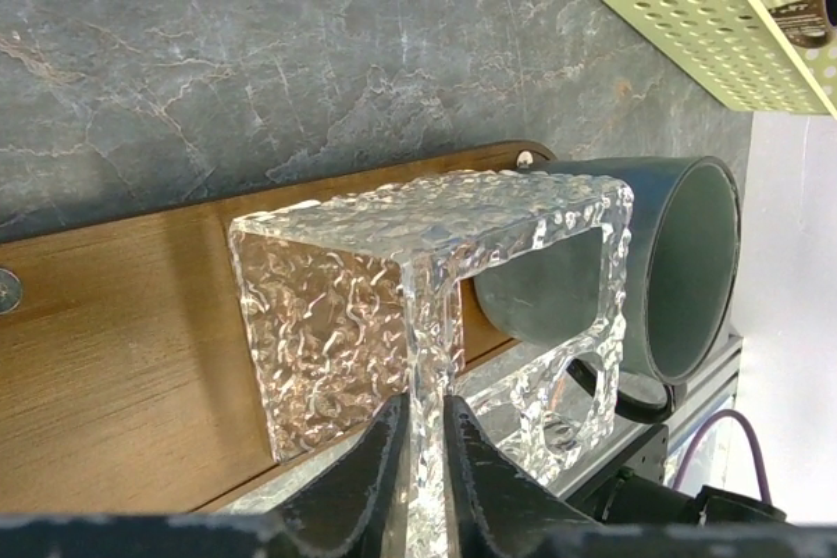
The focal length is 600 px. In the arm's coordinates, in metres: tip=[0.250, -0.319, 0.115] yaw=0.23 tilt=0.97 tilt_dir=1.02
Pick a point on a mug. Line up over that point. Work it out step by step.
Mug: pixel (540, 291)
Where the gripper would land: (331, 376)
Error right in the picture ≈ 0.094 m
Error up in the picture ≈ 0.013 m
Picture right, in the arm's axes = (cos(yaw), sin(yaw)) = (cos(0.23), sin(0.23)) = (0.974, 0.228)
Picture up, in the arm's axes = (-sin(yaw), cos(yaw)) = (-0.228, 0.974)
Move = error right · picture right + error up · picture up = 0.094 · (0.974, 0.228) + 0.013 · (-0.228, 0.974) = (0.089, 0.034) m
New position = tip + move = (0.250, -0.319) + (0.089, 0.034) = (0.339, -0.285) m
Distance to move = √(0.089² + 0.034²) = 0.095 m
Lined up before moving (within 0.02 m)? 0.095 ≥ 0.02, so no
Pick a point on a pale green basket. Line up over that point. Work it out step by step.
Pale green basket: pixel (765, 75)
Where the gripper would land: (331, 376)
Error right in the picture ≈ 0.373 m
Error up in the picture ≈ 0.122 m
Picture right, in the arm's axes = (cos(yaw), sin(yaw)) = (cos(0.23), sin(0.23)) = (0.974, 0.228)
Picture up, in the arm's axes = (-sin(yaw), cos(yaw)) = (-0.228, 0.974)
Move = error right · picture right + error up · picture up = 0.373 · (0.974, 0.228) + 0.122 · (-0.228, 0.974) = (0.335, 0.204) m
New position = tip + move = (0.250, -0.319) + (0.335, 0.204) = (0.585, -0.115) m
Distance to move = √(0.335² + 0.204²) = 0.392 m
Lined up before moving (within 0.02 m)? 0.392 ≥ 0.02, so no
